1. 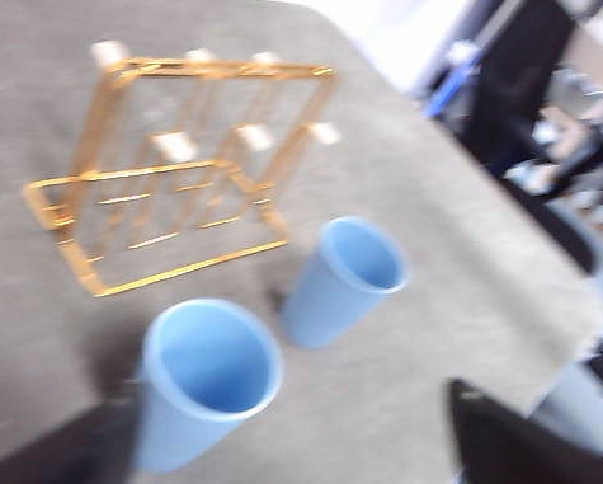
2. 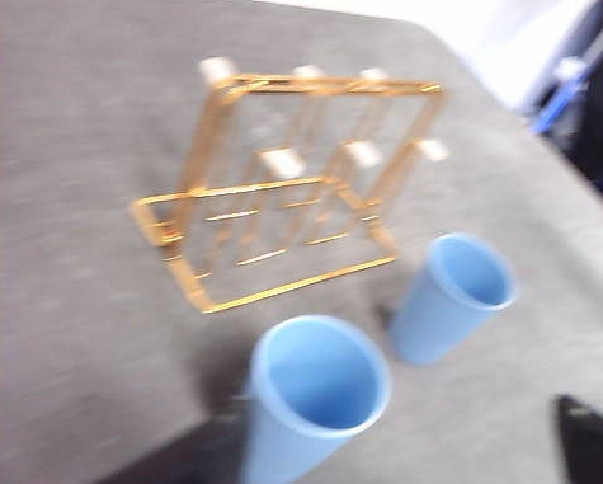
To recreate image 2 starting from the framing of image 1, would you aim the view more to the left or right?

Left.

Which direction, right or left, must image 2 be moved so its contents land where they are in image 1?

Left.

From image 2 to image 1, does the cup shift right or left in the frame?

Left.

